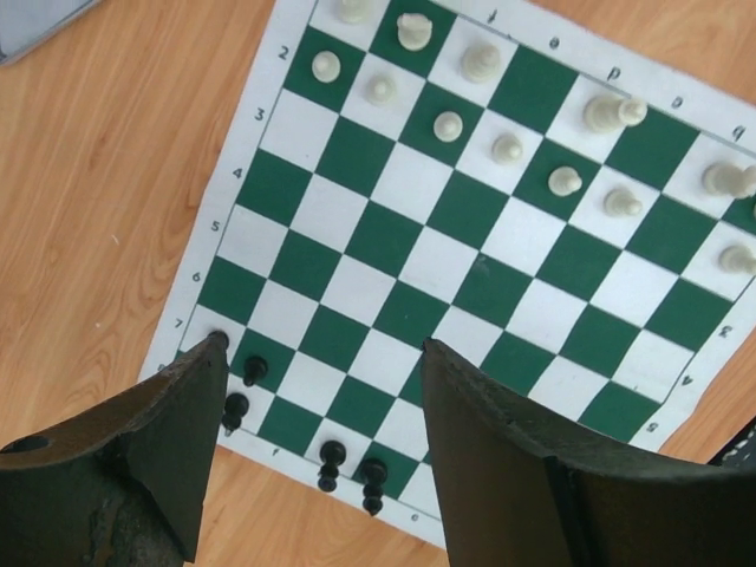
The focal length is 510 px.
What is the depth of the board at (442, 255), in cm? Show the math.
Physical span ~ 33.3 cm
Opposite edges: (221, 154), (711, 379)
Apparent span = sqrt((711 - 221)**2 + (379 - 154)**2) = 539 px
Depth = focal length * physical span / apparent span = 510 * 33.3 / 539 = 31.5 cm
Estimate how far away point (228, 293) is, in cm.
33.8
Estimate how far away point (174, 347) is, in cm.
35.3
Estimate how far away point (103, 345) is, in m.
0.36
